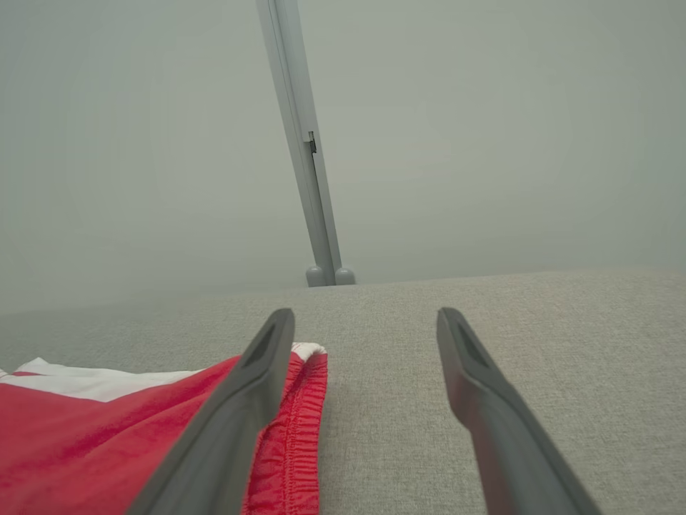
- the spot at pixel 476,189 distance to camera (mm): 619
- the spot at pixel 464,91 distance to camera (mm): 557
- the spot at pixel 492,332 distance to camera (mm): 288
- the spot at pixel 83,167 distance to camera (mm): 718
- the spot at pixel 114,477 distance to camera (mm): 162
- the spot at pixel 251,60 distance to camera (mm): 597
